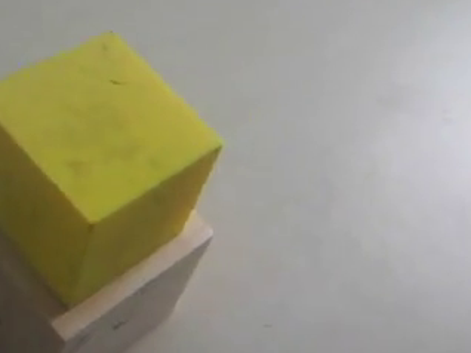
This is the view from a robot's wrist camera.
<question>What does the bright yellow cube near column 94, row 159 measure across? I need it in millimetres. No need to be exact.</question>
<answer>81 mm</answer>
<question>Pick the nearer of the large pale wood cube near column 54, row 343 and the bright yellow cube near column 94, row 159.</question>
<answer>The bright yellow cube</answer>
